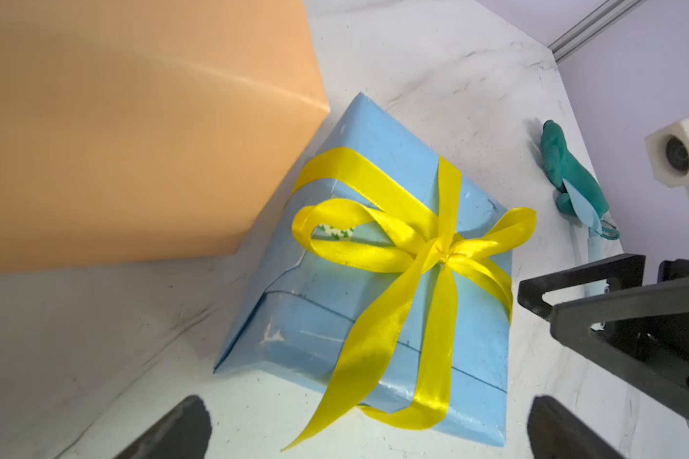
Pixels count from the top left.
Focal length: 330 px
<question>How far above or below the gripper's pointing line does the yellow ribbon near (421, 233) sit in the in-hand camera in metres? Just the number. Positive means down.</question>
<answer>-0.011</answer>
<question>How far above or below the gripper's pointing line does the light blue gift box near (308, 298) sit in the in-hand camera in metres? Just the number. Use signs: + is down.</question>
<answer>-0.009</answer>
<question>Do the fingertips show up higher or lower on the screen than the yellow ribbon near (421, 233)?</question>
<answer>lower</answer>
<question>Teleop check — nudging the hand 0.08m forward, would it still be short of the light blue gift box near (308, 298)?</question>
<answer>no</answer>
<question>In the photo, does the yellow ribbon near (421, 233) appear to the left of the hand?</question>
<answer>no</answer>
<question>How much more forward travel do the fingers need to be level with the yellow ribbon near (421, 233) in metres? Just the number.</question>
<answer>0.087</answer>
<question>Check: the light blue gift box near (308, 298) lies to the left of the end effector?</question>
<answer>yes</answer>
